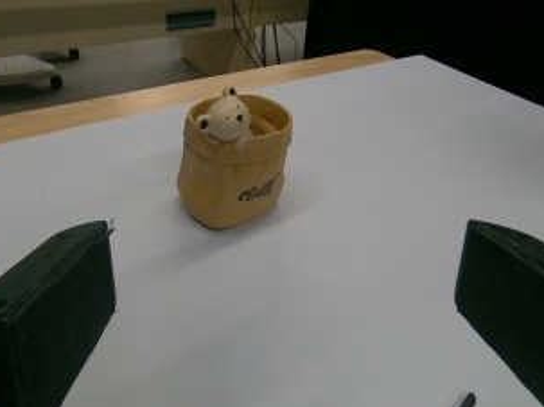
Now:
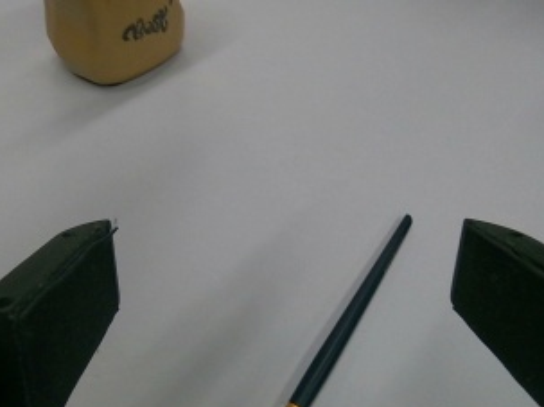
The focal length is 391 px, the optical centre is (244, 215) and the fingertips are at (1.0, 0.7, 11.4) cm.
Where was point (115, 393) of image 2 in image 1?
out of view
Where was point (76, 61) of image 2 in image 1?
[197, 209]
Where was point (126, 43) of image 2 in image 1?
[240, 202]
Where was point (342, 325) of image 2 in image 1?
out of view
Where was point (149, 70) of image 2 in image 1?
[251, 220]
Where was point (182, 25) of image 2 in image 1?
[281, 188]
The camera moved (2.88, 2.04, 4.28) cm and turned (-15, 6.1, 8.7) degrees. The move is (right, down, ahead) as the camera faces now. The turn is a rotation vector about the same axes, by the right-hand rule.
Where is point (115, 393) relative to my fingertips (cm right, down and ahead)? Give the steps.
Match in image 1: out of view, so can't triangulate
Depth ≈ 14.5 cm
Right of the camera = (x - centre x) · depth / focal length = (115 - 244) · 14.5 / 391 = -4.8 cm
Down from the camera = (y - centre y) · depth / focal length = (393 - 215) · 14.5 / 391 = 6.6 cm
From the fingertips = (right, down, depth) - fingertips = (-4.8, 6.6, 14.5) - (1.0, 0.7, 11.4) = (-5.8, 5.9, 3.1) cm
Between the fingers? no
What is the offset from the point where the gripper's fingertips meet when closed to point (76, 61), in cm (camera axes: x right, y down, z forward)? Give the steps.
Match in image 1: (197, 209)
Lens distortion: small
Without the rotation = (197, 209) rotated by (15, -6.1, -8.7) degrees = (143, 114)
Shift in x = 143 - 76 = 67 px
Pixels from centre = 143 - 244 = -101 px
Depth = (focal length · move right - pixels from centre · move ahead) / shift = (391 · 2.88 - (-101) · 4.28) / 67 = (1126.08 - (-432.28)) / 67 = 1558.36 / 67 = 23.3 cm
Right of the camera ≈ -10.1 cm
Down from the camera ≈ -9.3 cm
From the fingertips = (right, down, depth) - fingertips = (-10.1, -9.3, 23.3) - (1.0, 0.7, 11.4) = (-11.1, -10.0, 11.9) cm
Between the fingers? no
